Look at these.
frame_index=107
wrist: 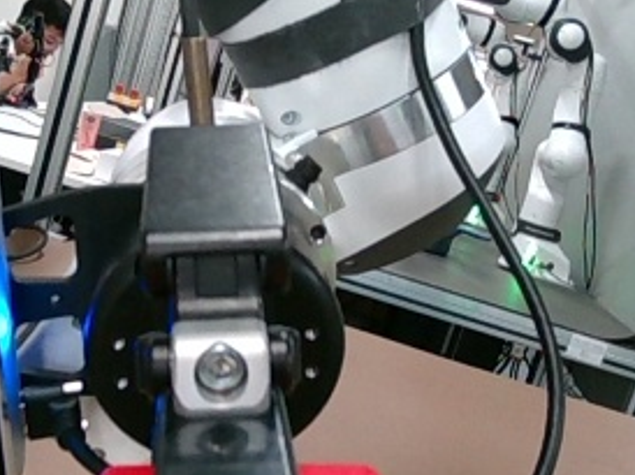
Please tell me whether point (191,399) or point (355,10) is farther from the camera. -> Point (355,10)
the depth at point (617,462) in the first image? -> 111 centimetres
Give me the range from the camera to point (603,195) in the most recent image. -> 256 centimetres
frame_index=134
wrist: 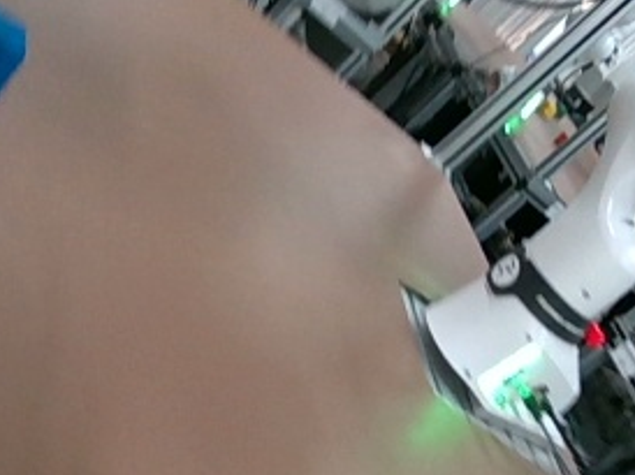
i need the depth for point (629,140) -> 97 centimetres
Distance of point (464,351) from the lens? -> 100 centimetres
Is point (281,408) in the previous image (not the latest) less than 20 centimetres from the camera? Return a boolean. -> True
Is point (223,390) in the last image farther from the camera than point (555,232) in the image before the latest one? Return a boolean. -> False
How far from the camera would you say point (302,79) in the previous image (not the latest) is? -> 37 centimetres
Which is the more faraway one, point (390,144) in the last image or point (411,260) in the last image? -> Point (390,144) in the last image
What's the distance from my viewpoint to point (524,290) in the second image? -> 99 centimetres
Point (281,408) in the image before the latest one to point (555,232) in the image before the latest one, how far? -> 257 centimetres
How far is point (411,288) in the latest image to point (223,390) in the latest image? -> 50 centimetres
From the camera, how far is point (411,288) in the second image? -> 113 centimetres
